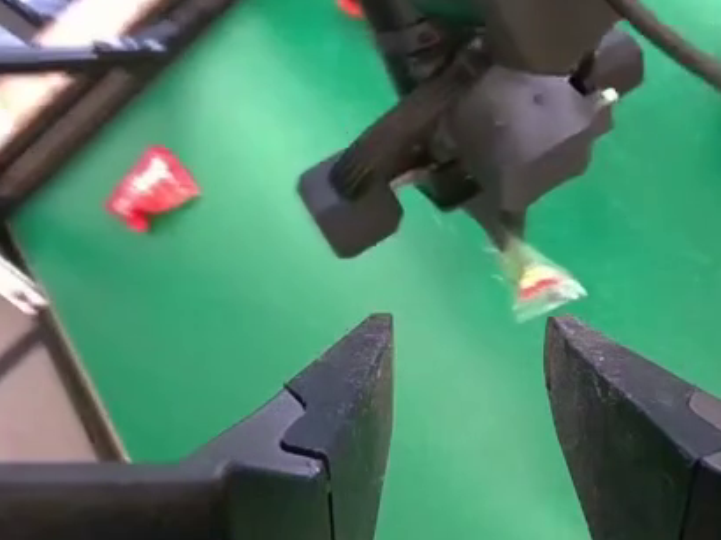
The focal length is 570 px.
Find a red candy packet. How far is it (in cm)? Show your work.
Location: (157, 189)
Edge pixels: (118, 215), (181, 165)
Apparent size = √((181 − 118)² + (215 − 165)²) = 80 px
True size ≈ 7.0 cm
Distance from the camera = focal length × true size ÷ apparent size = 570 × 7.0 ÷ 80 = 49.9 cm
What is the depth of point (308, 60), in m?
0.524
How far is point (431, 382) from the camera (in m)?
0.397
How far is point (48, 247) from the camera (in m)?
0.548
